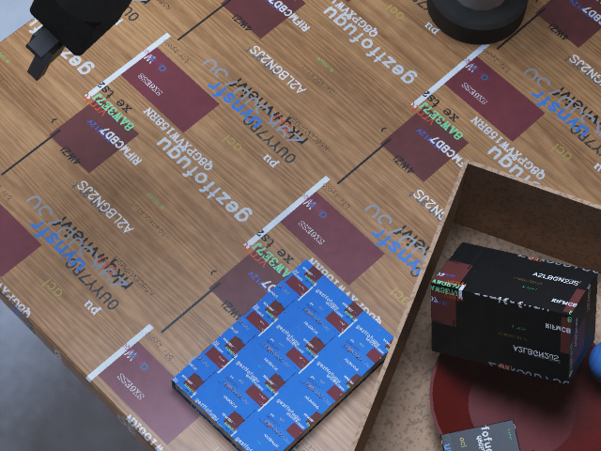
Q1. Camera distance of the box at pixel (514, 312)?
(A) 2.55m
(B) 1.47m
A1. B

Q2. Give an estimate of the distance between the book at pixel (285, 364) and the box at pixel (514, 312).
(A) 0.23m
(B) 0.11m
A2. A

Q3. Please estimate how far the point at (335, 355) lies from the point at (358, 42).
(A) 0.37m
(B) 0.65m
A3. A

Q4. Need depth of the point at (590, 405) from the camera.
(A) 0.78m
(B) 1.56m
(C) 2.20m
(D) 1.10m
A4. B

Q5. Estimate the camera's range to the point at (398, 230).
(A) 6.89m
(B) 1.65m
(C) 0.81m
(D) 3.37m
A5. B

